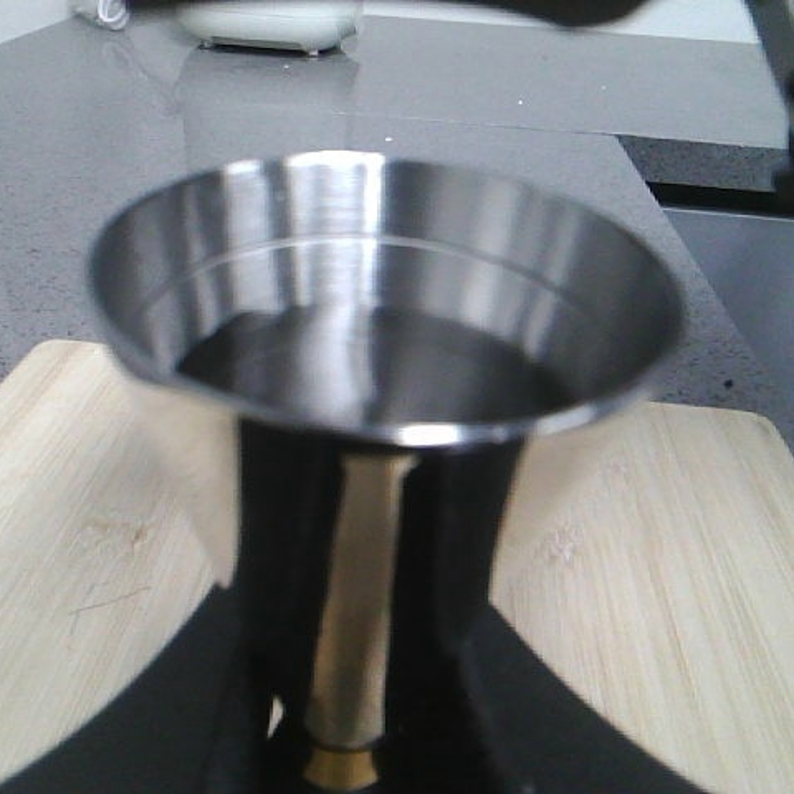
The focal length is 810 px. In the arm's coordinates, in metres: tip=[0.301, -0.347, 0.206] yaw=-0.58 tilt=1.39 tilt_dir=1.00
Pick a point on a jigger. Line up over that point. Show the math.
Jigger: pixel (351, 331)
Spot straight below the gripper: (343, 595)
Offset right in the image ~ 0.001 m
Offset up in the image ~ -0.004 m
Image right, in the arm's axes = (cos(yaw), sin(yaw)) = (cos(-0.58), sin(-0.58)) = (0.836, -0.548)
Image up, in the arm's axes = (-sin(yaw), cos(yaw)) = (0.548, 0.836)
Move = offset right * image right + offset up * image up = 0.001 * (0.836, -0.548) + (-0.004) * (0.548, 0.836) = (-0.001, -0.004) m
New position = tip + move = (0.301, -0.347) + (-0.001, -0.004) = (0.300, -0.351) m
Length of the move = sqrt((-0.001)**2 + (-0.004)**2) = 0.004 m
Lined up before the move (within 0.02 m)? 0.004 < 0.02, so yes
